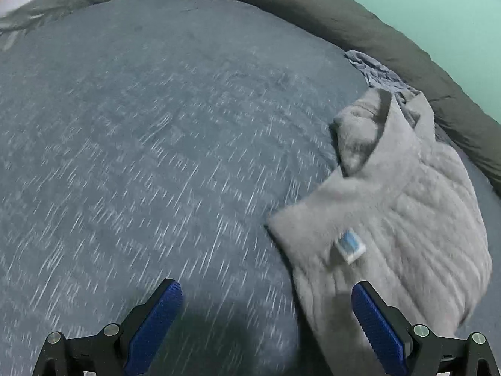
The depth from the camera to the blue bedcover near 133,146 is 16.5 cm.
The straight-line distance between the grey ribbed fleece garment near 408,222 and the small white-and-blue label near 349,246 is 4.1 cm.
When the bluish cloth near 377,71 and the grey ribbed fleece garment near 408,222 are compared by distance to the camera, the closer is the grey ribbed fleece garment.
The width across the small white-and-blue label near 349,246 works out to 1.5 cm.
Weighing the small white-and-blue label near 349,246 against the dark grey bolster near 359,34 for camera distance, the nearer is the small white-and-blue label.
